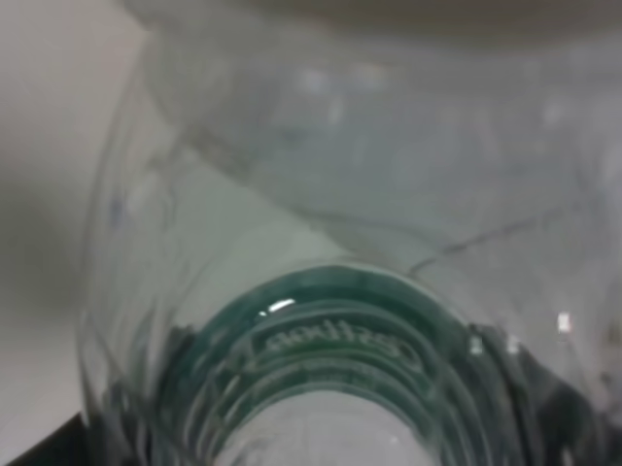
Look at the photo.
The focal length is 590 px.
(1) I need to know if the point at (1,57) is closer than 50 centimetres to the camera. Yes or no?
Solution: yes
